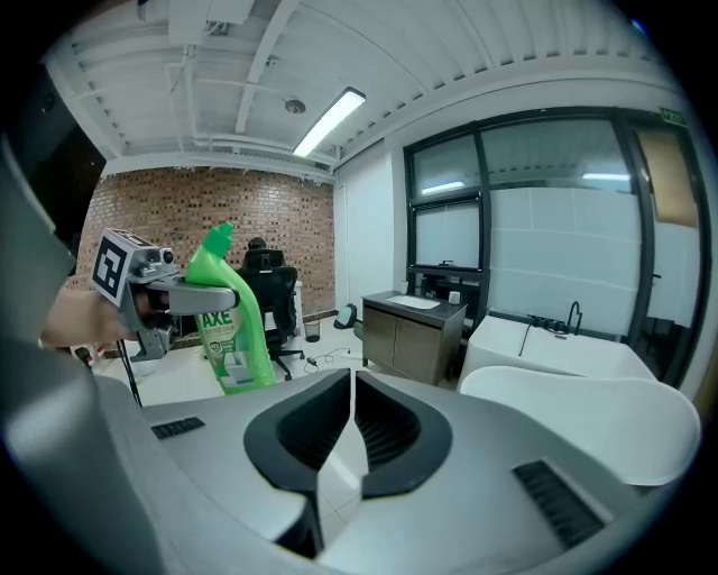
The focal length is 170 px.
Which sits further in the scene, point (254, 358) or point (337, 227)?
point (337, 227)

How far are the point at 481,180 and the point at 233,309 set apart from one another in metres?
2.047

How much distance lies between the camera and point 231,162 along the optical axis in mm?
1629

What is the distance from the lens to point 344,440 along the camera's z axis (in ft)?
2.733

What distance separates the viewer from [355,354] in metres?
1.818

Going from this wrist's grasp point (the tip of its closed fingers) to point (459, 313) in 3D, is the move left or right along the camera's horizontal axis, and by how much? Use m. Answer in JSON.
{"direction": "right", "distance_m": 0.744}

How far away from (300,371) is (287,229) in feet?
6.352

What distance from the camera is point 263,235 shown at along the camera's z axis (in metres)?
2.156

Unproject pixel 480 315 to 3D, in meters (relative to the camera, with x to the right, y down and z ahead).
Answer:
(1.278, 0.282, 1.492)

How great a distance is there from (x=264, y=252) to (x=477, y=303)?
6.584 feet

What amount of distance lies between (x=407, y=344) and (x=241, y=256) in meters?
2.243

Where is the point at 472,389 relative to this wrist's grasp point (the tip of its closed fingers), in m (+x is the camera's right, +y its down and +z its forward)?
(0.586, 0.448, 0.558)

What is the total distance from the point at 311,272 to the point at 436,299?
1.974 m

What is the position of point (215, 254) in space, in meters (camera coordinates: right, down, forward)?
(-0.164, -0.039, 0.166)

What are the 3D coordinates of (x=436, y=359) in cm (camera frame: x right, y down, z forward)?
(53.0, 47.1, 99.2)

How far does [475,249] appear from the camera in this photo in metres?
1.473

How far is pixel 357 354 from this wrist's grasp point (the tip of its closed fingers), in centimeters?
184.8

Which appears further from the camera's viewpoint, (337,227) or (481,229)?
(337,227)

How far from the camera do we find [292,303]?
1.473 m

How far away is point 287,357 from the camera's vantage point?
5.673ft

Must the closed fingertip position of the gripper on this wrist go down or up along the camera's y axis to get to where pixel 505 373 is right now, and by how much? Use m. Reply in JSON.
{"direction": "down", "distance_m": 0.419}

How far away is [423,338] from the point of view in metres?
1.052

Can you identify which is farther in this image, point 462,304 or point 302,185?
point 302,185

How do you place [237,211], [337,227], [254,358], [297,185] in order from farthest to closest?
1. [337,227]
2. [297,185]
3. [237,211]
4. [254,358]

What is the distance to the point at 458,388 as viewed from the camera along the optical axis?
3.427 ft

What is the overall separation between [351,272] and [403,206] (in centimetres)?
120.3

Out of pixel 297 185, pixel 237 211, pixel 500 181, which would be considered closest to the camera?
pixel 500 181
